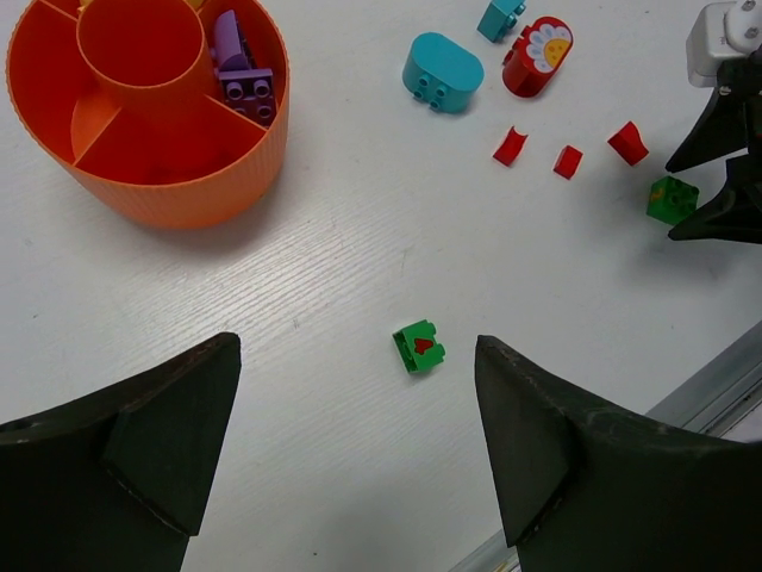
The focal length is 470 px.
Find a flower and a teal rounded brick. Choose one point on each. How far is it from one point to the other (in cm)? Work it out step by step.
Flower: at (539, 56), depth ≈ 38.7 cm
Teal rounded brick: at (444, 72), depth ≈ 36.8 cm
Difference in the image plane ≈ 8.6 cm
Depth difference = 38.7 − 36.8 = 1.9 cm
Total distance = √(difference in the image plane² + depth difference²) = √(8.6² + 1.9²) = 8.8 cm
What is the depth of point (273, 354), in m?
0.33
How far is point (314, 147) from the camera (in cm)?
37.0
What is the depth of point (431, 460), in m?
0.34
